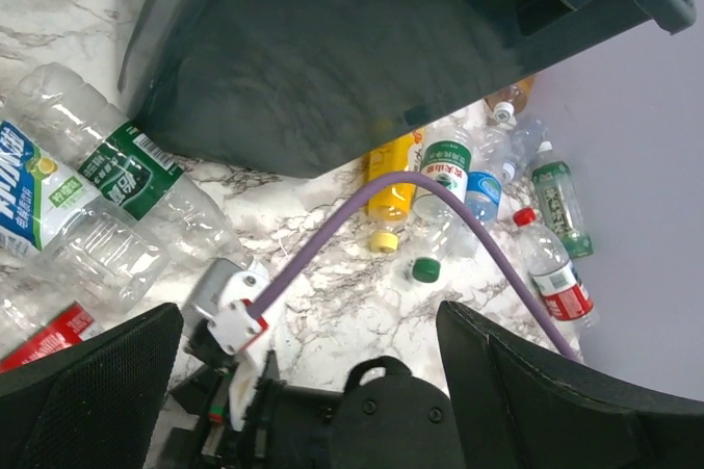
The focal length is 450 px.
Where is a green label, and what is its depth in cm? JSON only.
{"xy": [133, 172], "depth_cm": 33.2}
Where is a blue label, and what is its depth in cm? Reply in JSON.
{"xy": [2, 197], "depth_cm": 27.3}
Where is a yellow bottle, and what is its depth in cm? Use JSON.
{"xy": [394, 156], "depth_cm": 52.5}
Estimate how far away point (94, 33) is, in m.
0.393
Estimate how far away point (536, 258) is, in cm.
72.8
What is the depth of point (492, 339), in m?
0.106
